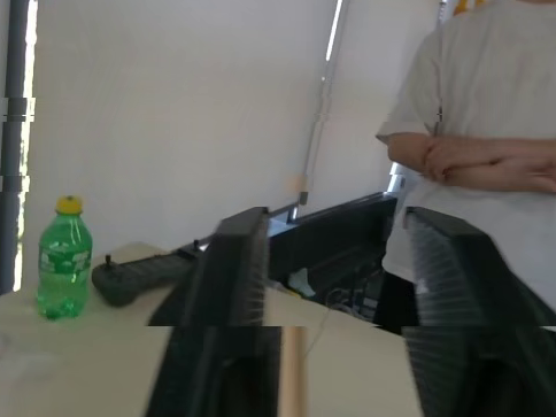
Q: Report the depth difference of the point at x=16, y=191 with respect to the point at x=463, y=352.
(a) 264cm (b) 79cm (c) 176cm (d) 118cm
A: (b) 79cm
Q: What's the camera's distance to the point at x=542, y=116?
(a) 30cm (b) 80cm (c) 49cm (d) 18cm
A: (b) 80cm
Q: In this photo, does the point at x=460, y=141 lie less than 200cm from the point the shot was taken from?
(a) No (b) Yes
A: (b) Yes
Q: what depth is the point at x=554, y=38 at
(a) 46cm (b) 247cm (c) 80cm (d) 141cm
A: (c) 80cm
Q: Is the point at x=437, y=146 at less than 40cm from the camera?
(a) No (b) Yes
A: (a) No
